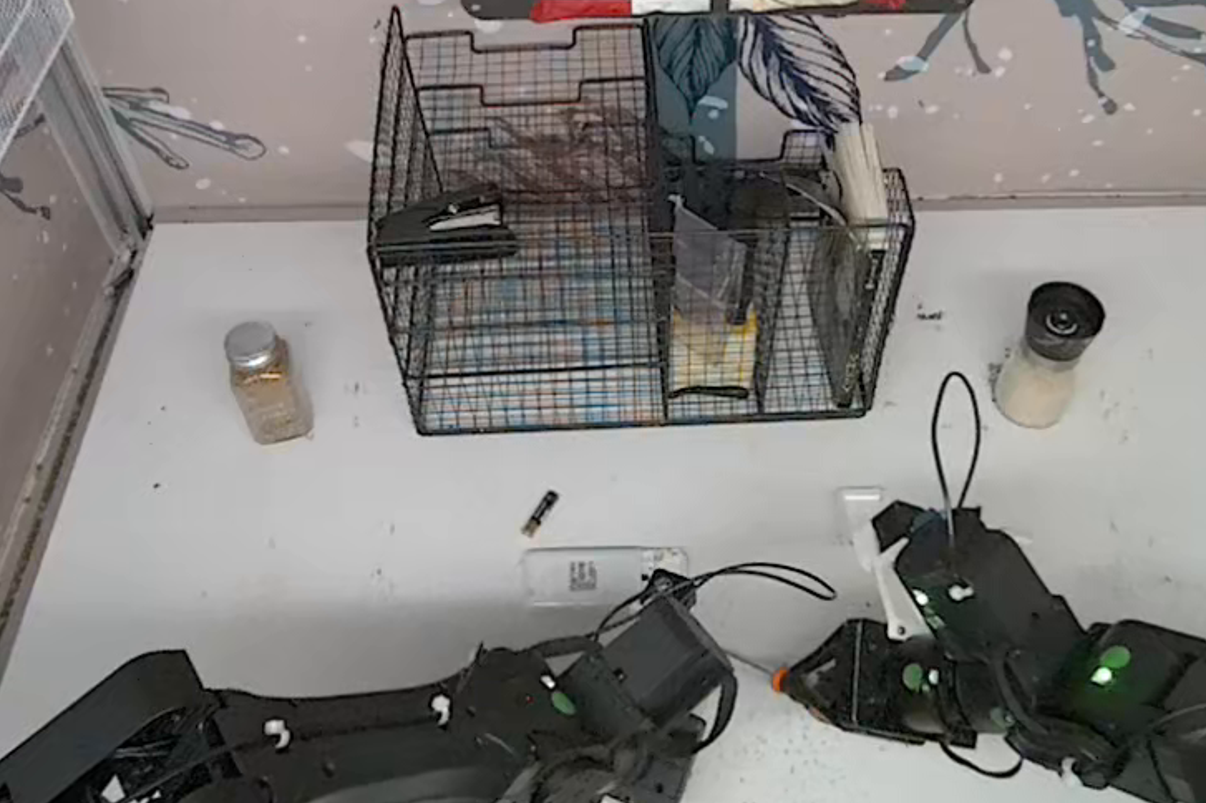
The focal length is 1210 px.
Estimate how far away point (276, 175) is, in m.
1.23
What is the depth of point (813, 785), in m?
0.87
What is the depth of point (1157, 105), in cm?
119.2
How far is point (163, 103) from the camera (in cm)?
117.3
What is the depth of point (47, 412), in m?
1.14
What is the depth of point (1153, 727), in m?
0.58
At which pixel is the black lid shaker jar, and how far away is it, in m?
(1039, 384), 1.037 m
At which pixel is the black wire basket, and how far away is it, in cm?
(521, 241), 89.5 cm
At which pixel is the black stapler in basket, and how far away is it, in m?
(440, 231), 0.911 m
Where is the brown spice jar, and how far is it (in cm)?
(262, 369), 99.2 cm
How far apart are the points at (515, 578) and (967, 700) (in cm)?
40.1
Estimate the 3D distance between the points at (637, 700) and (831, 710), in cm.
15.2
